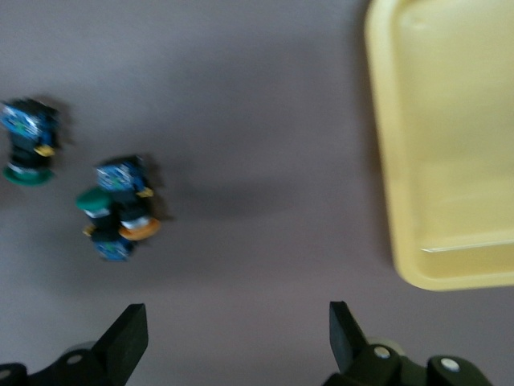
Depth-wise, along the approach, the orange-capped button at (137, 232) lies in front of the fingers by 15.0 centimetres.
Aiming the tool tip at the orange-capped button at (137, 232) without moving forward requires 11.0 centimetres to the left and 0.4 centimetres up.
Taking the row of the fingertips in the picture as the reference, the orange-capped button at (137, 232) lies above it.
